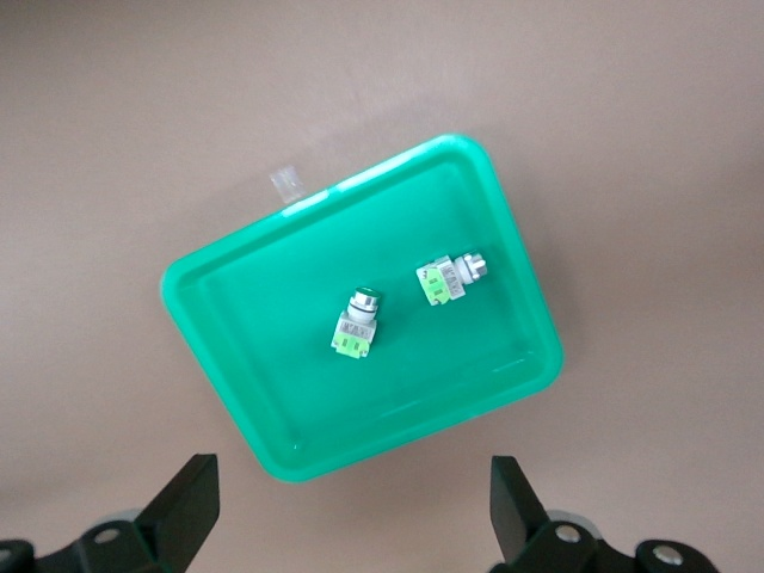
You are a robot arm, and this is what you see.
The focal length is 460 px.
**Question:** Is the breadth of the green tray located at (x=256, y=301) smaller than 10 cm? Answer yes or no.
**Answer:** no

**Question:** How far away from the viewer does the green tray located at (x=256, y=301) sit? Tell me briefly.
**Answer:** Roughly 47.0 cm from the viewpoint.

